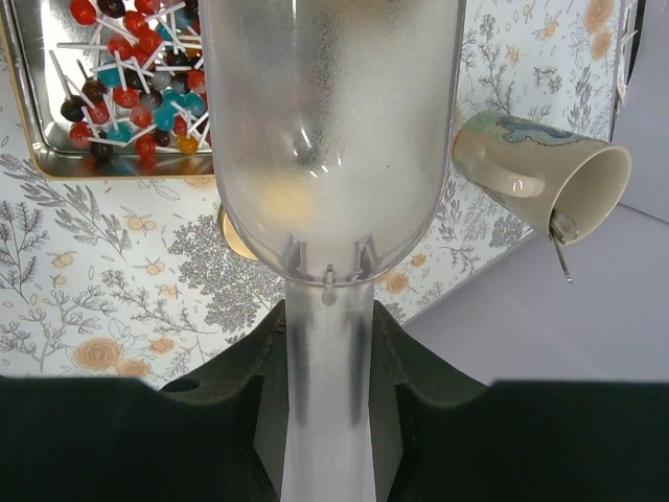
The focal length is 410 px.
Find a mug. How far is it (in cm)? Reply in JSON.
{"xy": [539, 169], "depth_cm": 33.7}
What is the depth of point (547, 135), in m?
0.355
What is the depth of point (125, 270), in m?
0.350
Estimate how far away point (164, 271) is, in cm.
36.7
